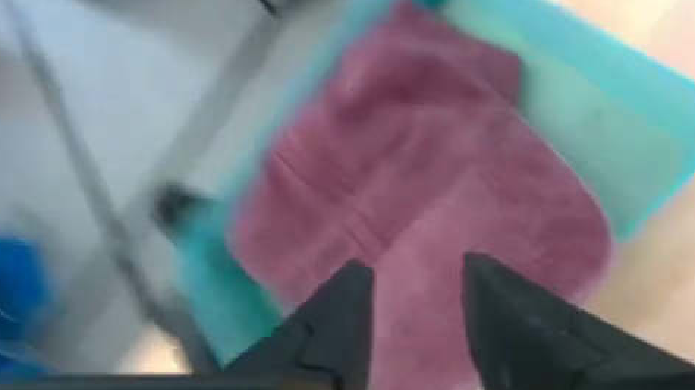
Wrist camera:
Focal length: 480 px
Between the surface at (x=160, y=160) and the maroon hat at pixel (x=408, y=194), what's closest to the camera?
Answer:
The maroon hat at pixel (x=408, y=194) is closer.
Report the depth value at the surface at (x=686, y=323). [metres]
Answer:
Maybe 0.209 m.
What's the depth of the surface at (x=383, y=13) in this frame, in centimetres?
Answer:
I'd estimate 26.2 cm.
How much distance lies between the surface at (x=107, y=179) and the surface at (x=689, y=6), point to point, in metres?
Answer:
I get 2.194 m.
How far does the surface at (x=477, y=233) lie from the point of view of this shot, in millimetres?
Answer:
Somewhere near 221 mm.
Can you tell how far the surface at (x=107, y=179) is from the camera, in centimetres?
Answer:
Roughly 206.7 cm from the viewpoint.
